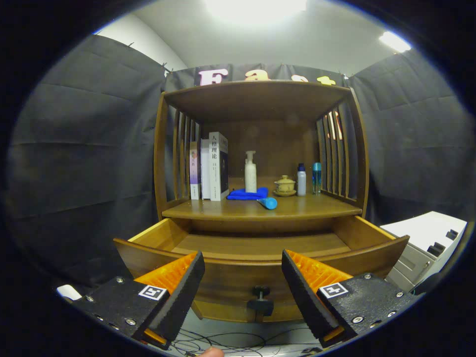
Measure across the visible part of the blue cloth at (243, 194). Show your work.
Actual size ≈ 14.8 cm
Edge pixels: (227, 196), (268, 192)
Size in pixels = √((268 - 227)² + (196 - 192)²) = 41 px
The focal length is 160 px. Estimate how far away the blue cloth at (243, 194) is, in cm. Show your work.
Depth = focal length · actual size / size in pixels = 160 · 14.8 / 41 = 57.8 cm
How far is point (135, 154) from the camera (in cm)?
87.6
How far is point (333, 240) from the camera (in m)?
0.401
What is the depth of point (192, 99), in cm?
41.5
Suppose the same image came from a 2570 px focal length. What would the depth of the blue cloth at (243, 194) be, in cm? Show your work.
Depth = focal length · actual size / size in pixels = 2570 · 14.8 / 41 = 927.7 cm
